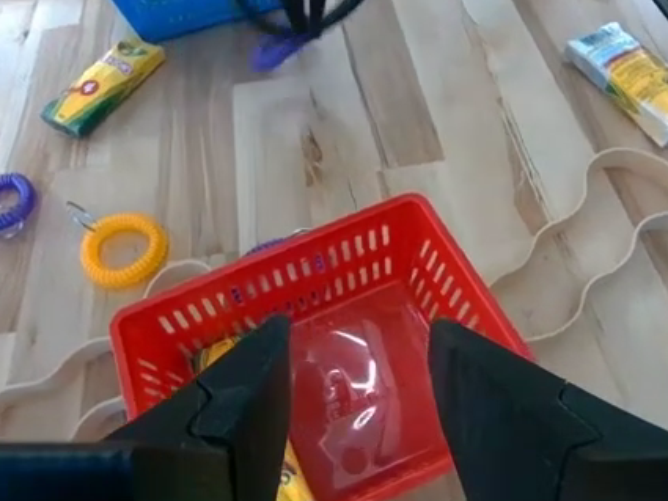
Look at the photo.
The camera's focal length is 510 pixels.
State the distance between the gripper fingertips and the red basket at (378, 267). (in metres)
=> 0.158 m
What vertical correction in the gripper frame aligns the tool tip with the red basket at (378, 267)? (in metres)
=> Down by 0.040 m
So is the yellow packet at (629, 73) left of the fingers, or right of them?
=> Right
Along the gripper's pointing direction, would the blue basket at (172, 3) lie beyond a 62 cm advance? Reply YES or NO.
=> NO
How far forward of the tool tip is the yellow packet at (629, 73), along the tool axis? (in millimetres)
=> 233 mm
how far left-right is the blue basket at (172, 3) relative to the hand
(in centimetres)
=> Left by 11.8 cm
